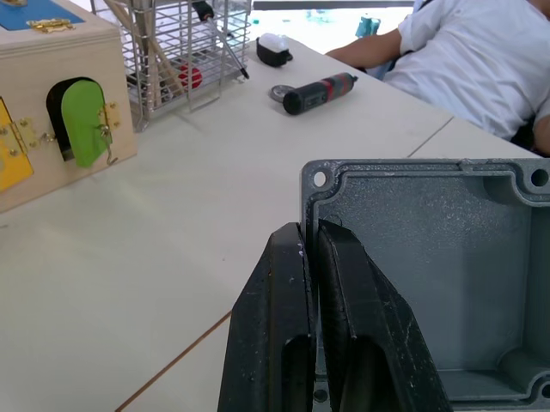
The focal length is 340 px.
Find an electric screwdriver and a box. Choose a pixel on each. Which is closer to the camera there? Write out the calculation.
Electric screwdriver: pixel (318, 93), depth: about 47.6 cm
Box: pixel (65, 120), depth: about 26.1 cm
Compare the depths: 26.1 < 47.6
Closer: box
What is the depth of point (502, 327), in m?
0.107
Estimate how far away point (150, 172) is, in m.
0.339
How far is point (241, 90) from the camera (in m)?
0.499
